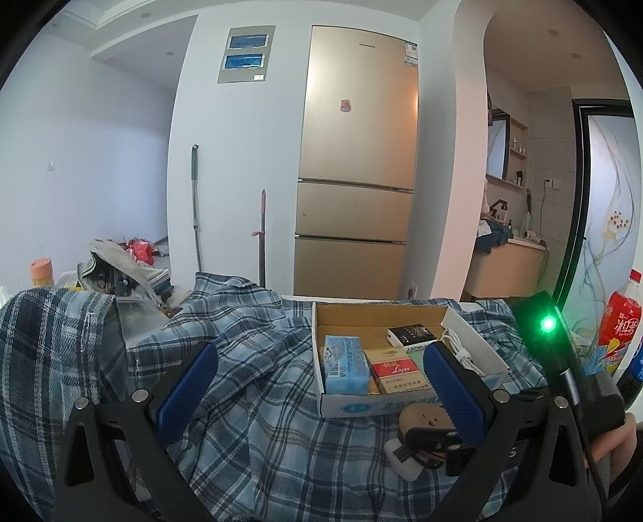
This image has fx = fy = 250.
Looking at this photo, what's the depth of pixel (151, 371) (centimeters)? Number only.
18.8
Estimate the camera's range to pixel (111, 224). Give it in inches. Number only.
79.8
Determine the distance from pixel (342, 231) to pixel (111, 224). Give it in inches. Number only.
105.8
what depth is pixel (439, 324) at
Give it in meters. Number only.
0.399
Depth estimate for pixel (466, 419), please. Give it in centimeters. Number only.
6.3
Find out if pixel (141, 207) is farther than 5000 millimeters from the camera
No
